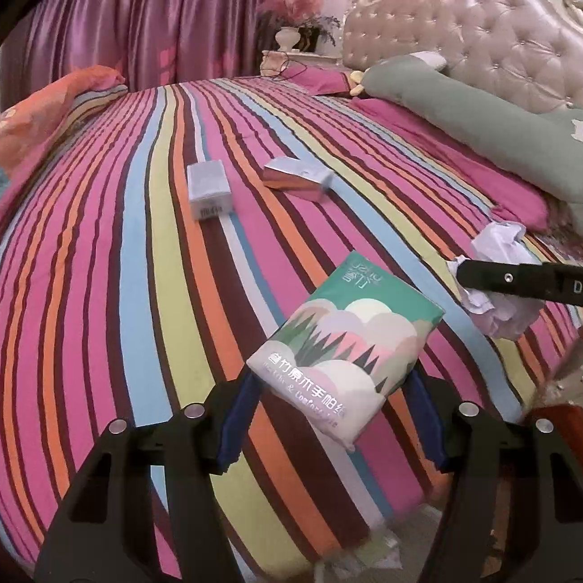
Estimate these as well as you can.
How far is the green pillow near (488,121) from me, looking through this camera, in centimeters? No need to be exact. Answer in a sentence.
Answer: From where the picture was taken, the green pillow near (488,121) is about 42 centimeters away.
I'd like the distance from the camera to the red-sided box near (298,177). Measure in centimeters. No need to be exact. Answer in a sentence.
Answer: The red-sided box near (298,177) appears at a camera distance of 31 centimeters.
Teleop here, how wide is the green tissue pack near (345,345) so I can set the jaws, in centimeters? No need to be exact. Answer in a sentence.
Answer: The real width of the green tissue pack near (345,345) is roughly 5 centimeters.
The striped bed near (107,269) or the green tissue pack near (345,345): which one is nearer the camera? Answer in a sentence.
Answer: In the depth comparison of the striped bed near (107,269) and the green tissue pack near (345,345), the closer one is the green tissue pack.
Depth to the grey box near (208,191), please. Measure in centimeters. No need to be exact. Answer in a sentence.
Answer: The estimated depth of the grey box near (208,191) from the camera is 26 centimeters.
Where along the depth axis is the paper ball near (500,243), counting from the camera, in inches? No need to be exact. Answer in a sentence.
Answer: The paper ball near (500,243) is at a depth of 6 inches.
